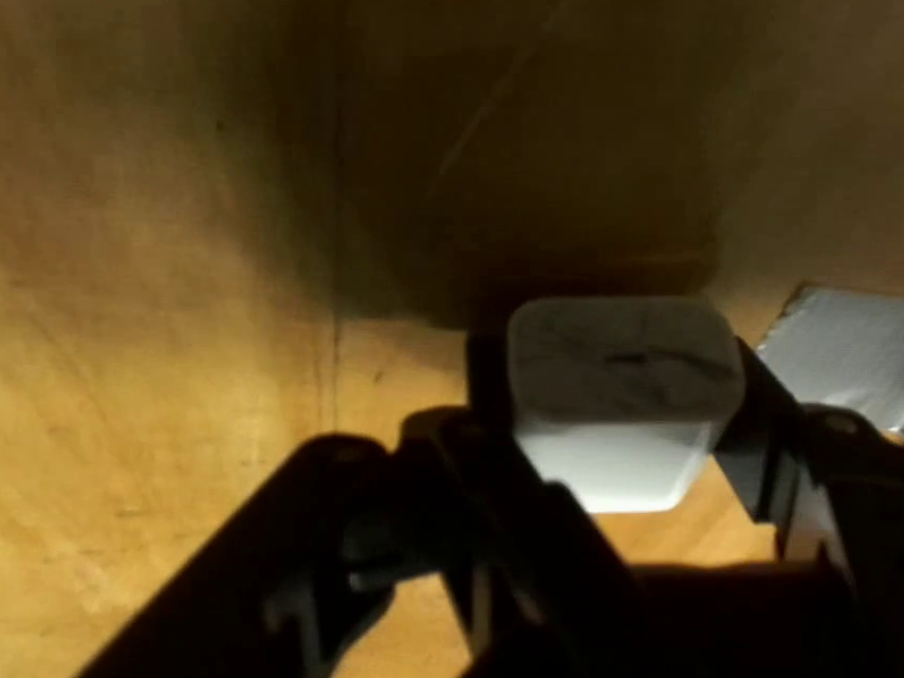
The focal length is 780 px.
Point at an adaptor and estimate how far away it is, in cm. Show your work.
Position in the image: (626, 367)
Opposite edges: (510, 407), (741, 402)
Apparent size = sqrt((741 - 510)^2 + (407 - 402)^2) = 231 px
Actual size ≈ 3.9 cm
Depth = focal length * actual size / apparent size = 780 * 3.9 / 231 = 13.2 cm
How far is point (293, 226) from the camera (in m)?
0.137
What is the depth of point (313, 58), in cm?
11.4
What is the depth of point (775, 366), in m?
0.181
